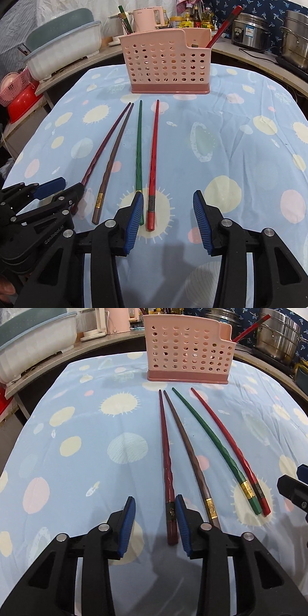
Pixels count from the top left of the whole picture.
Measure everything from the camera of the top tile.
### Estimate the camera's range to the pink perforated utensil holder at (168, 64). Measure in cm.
It's 25.2 cm away.

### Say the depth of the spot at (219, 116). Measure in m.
I'd estimate 0.232 m.

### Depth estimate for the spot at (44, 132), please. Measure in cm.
29.5 cm from the camera.

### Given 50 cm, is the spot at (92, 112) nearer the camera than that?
Yes

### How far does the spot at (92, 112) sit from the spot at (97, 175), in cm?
approx 17.7 cm

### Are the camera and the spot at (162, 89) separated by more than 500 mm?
No

